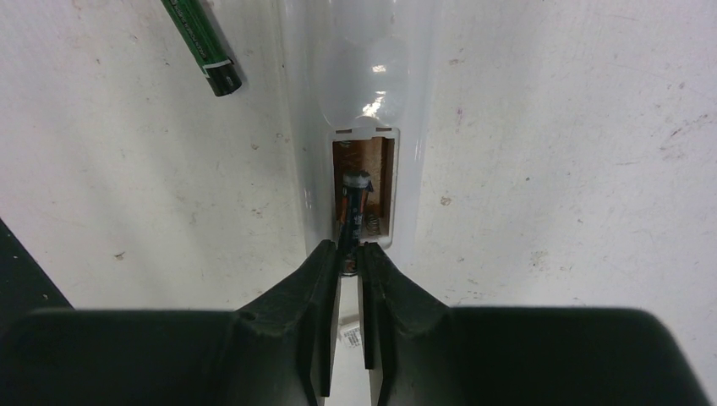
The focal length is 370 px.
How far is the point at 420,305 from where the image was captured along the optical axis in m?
0.081

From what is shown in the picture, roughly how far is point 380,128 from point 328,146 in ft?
0.062

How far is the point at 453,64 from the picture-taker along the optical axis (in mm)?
134

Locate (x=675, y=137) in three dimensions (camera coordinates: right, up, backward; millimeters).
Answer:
(144, 29, -164)

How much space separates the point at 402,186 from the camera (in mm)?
157

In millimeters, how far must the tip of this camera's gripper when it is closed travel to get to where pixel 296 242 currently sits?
39

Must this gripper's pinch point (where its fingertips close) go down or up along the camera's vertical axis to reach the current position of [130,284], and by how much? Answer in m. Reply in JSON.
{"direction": "down", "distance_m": 0.023}

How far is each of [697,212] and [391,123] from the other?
0.619ft

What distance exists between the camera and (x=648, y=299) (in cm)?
24.3

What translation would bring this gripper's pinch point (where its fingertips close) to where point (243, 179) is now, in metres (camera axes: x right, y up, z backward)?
(-0.044, 0.028, -0.005)

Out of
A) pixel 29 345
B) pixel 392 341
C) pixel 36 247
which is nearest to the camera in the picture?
pixel 29 345

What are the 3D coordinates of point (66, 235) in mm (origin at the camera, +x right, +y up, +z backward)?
(-129, -15, -162)

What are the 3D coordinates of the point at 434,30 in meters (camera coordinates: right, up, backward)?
(0.027, 0.059, -0.126)

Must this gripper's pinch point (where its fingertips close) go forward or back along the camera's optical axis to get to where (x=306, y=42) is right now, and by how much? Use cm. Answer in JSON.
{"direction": "back", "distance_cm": 3.6}

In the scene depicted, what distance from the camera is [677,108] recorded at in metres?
0.155

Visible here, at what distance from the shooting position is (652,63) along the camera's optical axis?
0.141 metres

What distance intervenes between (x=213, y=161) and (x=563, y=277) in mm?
204

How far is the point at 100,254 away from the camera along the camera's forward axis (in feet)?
0.561

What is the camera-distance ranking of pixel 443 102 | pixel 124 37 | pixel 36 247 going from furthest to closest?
1. pixel 36 247
2. pixel 443 102
3. pixel 124 37

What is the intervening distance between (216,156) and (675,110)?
19.4 centimetres

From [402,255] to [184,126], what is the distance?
11.6 cm

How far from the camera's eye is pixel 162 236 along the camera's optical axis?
6.63 inches

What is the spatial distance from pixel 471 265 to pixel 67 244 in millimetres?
200

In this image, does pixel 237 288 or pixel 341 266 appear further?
pixel 237 288

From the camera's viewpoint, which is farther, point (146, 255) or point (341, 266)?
point (146, 255)

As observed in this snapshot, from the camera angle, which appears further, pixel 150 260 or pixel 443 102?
pixel 150 260

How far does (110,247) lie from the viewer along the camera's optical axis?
169mm
